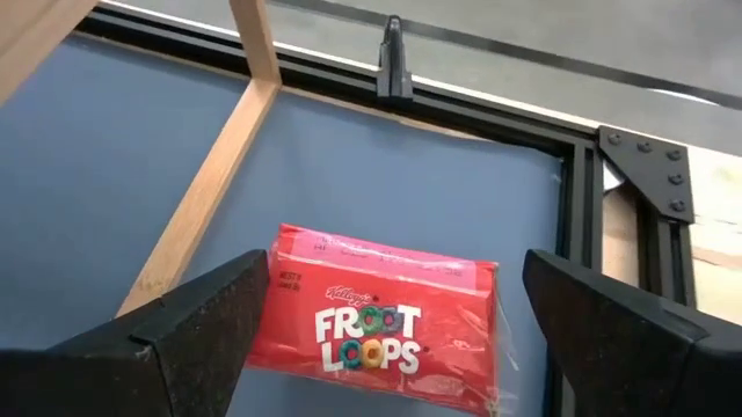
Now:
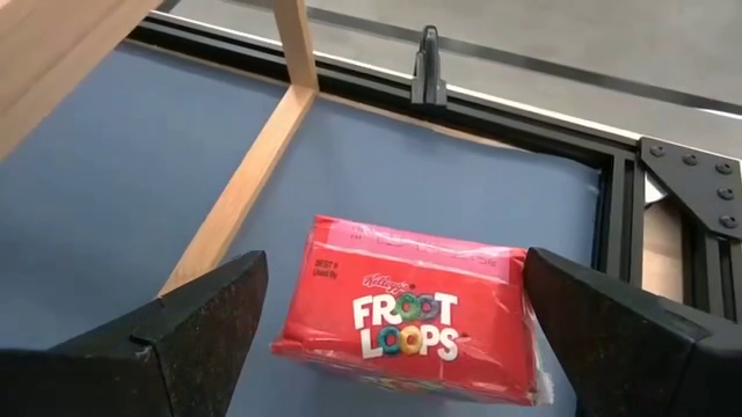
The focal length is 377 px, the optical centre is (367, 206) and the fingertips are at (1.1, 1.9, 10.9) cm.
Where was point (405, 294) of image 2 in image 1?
[368, 307]
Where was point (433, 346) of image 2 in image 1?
[394, 360]
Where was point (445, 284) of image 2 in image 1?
[409, 296]
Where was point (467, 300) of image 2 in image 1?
[431, 312]
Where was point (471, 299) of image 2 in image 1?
[435, 311]
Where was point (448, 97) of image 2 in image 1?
[413, 89]
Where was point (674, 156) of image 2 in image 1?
[629, 144]
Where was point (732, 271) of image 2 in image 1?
[681, 252]
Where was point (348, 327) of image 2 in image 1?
[309, 340]
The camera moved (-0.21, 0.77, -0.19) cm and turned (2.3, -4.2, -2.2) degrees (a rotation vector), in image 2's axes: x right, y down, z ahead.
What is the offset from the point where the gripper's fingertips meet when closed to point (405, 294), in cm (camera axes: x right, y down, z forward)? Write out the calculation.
Same point in image 1: (368, 307)
Lens distortion: small
Without the rotation = (368, 307) rotated by (-2.3, 4.2, 2.2) degrees = (392, 324)
Parallax in y = 324 − 294 = 30 px
Pixels from centre = 324 − 206 = 118 px
Depth = (focal length × move down − pixels from centre × move ahead) ÷ parallax = (377 × 0.77 − 118 × (-0.19)) ÷ 30 = (290.29 − (-22.42)) ÷ 30 = 312.71 ÷ 30 = 10.4 cm
Right of the camera = (x − centre x) × depth ÷ focal length = (405 − 367) × 10.4 ÷ 377 = 1.0 cm
Down from the camera = (y − centre y) × depth ÷ focal length = (294 − 206) × 10.4 ÷ 377 = 2.4 cm
Offset = (right, down, depth) − fingertips = (1.0, 2.4, 10.4) − (1.1, 1.9, 10.9) = (-0.1, 0.5, -0.5) cm
Between the fingers? yes
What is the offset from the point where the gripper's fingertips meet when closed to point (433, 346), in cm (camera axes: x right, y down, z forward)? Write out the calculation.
Same point in image 1: (394, 360)
Lens distortion: small
Without the rotation = (394, 360) rotated by (-2.3, 4.2, 2.2) degrees = (416, 381)
Parallax in y = 381 − 346 = 35 px
Pixels from centre = 381 − 206 = 175 px
Depth = (focal length × move down − pixels from centre × move ahead) ÷ parallax = (377 × 0.77 − 175 × (-0.19)) ÷ 35 = (290.29 − (-33.25)) ÷ 35 = 323.54 ÷ 35 = 9.2 cm
Right of the camera = (x − centre x) × depth ÷ focal length = (433 − 367) × 9.2 ÷ 377 = 1.6 cm
Down from the camera = (y − centre y) × depth ÷ focal length = (346 − 206) × 9.2 ÷ 377 = 3.4 cm
Offset = (right, down, depth) − fingertips = (1.6, 3.4, 9.2) − (1.1, 1.9, 10.9) = (0.5, 1.5, -1.7) cm
Between the fingers? yes
